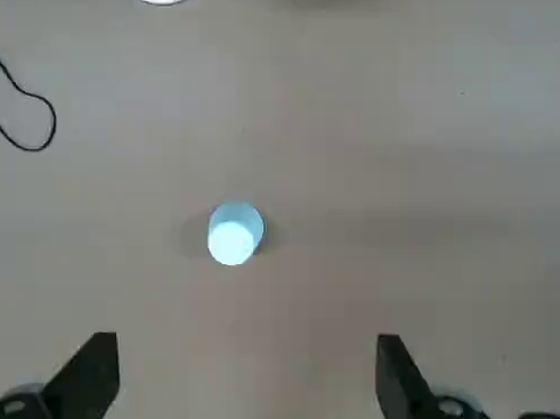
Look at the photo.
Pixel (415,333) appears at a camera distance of 66.4 centimetres.
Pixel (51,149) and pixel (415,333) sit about 58.5 centimetres from each other.
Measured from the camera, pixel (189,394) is 67.7 centimetres away.
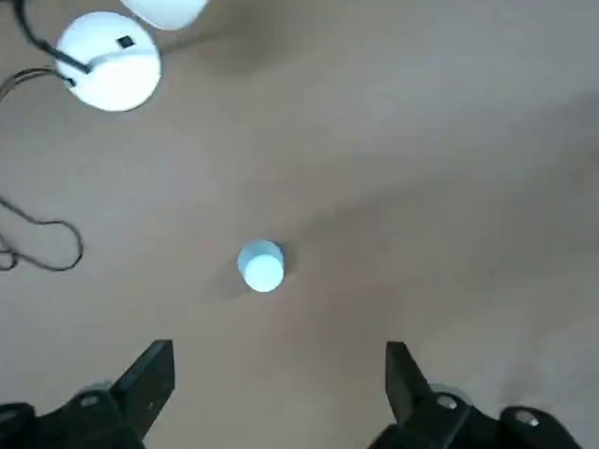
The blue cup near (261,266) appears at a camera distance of 53.5 centimetres.
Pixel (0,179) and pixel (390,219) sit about 62.2 centimetres from each other.
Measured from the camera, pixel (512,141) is 67.8 centimetres away.
